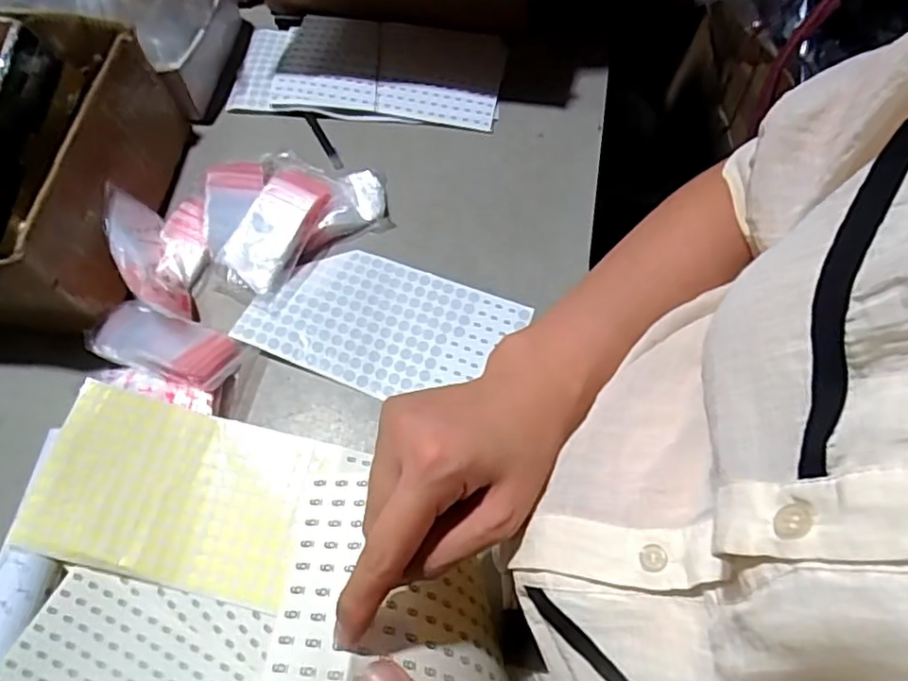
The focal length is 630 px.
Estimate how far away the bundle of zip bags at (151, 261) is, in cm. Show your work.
Edge pixels: (187, 200), (188, 320)
Physical size ≈ 10.6 cm
Size in pixels = √((188 − 187)² + (320 − 200)²) = 120 px
Distance = focal length × physical size ÷ size in pixels = 630 × 10.6 ÷ 120 = 55.6 cm
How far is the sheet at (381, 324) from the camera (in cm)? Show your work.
Edge pixels: (231, 336), (532, 309)
Physical size ≈ 26.6 cm
Size in pixels = √((532 − 231)² + (336 − 309)²) = 302 px
Distance = focal length × physical size ÷ size in pixels = 630 × 26.6 ÷ 302 = 55.5 cm
